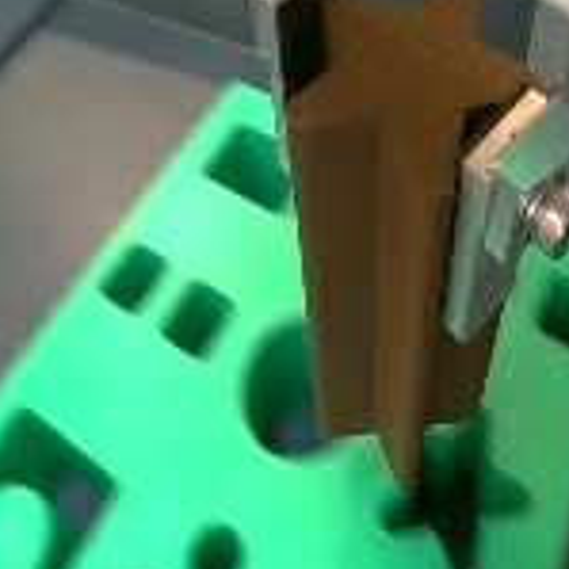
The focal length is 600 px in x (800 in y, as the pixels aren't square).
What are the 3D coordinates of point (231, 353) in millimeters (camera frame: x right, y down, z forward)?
(-23, 23, 266)

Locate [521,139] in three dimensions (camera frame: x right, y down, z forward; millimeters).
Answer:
(42, -20, 104)

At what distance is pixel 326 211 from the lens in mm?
138

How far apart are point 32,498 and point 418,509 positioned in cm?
16.2

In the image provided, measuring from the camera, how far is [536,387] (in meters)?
0.234

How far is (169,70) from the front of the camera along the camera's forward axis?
46.4 cm

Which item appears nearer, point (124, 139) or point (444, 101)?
point (444, 101)

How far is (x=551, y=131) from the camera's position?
0.101 m

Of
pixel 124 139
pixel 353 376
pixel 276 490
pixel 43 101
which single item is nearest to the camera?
pixel 353 376

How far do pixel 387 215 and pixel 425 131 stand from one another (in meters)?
0.019

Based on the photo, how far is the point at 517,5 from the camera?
1.085ft

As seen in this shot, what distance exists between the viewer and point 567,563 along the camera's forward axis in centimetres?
24.5

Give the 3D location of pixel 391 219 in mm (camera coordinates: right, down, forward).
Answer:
(24, -11, 132)

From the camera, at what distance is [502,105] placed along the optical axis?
116mm

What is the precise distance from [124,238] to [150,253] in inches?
0.62

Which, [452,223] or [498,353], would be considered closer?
[452,223]

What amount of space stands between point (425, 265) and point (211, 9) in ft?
1.240

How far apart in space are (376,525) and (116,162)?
0.283 m

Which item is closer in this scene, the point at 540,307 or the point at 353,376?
the point at 353,376

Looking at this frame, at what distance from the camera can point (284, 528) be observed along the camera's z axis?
8.77 inches

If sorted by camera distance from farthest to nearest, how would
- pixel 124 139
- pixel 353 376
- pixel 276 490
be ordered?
pixel 124 139 → pixel 276 490 → pixel 353 376

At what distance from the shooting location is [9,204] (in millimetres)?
418
